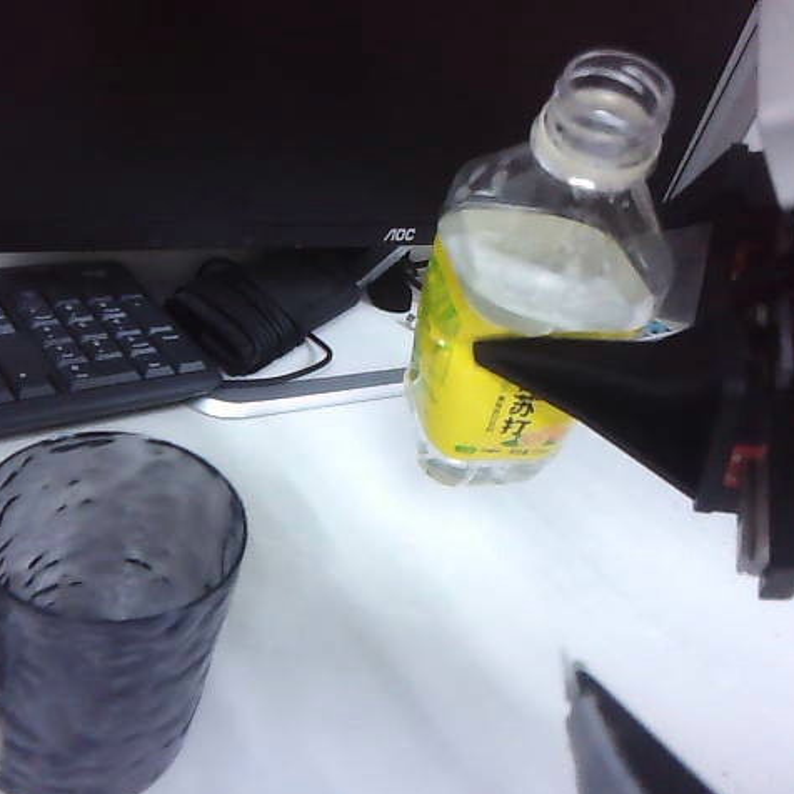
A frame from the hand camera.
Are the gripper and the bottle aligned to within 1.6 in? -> Nope.
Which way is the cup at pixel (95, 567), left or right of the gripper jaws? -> left
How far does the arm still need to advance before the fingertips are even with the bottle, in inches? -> 5.7
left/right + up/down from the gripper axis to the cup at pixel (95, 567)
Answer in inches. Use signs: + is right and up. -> [-2.7, -2.9]
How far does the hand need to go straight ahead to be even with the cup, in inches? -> 4.3
